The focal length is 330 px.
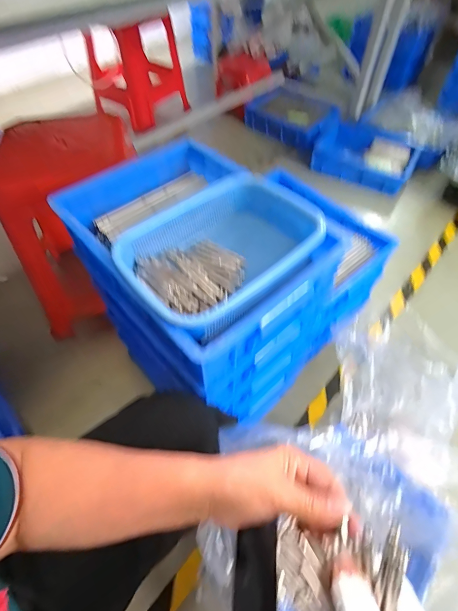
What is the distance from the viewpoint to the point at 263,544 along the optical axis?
86.6 centimetres

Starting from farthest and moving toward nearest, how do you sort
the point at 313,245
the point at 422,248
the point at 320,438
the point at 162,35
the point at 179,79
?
the point at 179,79
the point at 162,35
the point at 422,248
the point at 320,438
the point at 313,245

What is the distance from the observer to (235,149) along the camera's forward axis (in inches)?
62.01

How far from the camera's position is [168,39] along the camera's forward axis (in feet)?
5.408

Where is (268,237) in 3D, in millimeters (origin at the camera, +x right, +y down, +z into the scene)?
(73, -125, 610)

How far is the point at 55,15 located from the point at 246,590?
3.994 ft

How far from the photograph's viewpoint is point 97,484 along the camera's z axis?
0.290 m

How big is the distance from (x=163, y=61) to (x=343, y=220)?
1.521 m

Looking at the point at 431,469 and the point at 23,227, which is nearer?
the point at 431,469

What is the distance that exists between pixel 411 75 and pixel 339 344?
1942 mm

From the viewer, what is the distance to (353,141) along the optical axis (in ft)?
5.480

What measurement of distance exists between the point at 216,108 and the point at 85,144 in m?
1.020

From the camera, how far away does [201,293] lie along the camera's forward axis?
47.6 centimetres

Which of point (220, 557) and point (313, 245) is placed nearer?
point (313, 245)

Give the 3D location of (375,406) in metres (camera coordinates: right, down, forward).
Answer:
(0.365, 0.252, 0.819)

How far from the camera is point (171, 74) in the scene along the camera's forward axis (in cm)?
184.0

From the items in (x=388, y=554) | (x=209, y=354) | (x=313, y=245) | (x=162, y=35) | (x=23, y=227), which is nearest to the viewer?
(x=388, y=554)

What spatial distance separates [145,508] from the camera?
0.956 ft

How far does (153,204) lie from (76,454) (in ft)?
1.556

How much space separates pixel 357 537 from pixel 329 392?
2.171 feet

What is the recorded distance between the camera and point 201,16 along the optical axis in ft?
6.665

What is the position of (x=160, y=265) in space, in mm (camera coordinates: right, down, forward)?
(-103, -60, 494)

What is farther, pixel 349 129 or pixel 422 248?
pixel 349 129
